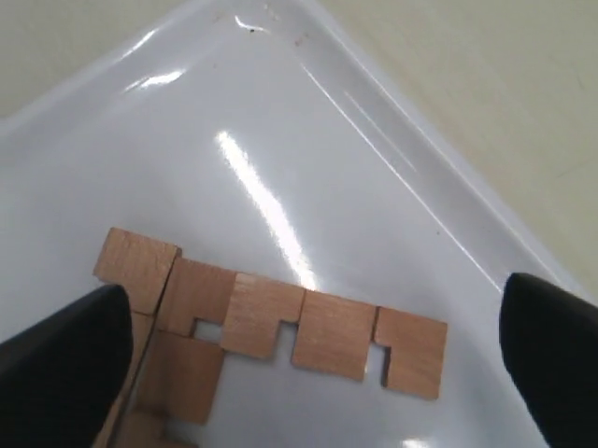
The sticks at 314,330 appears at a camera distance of 16 cm.
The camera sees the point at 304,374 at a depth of 16 cm.
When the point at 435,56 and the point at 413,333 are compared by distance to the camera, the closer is the point at 413,333.
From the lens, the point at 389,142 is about 18 cm away.
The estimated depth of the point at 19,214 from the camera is 17 cm.
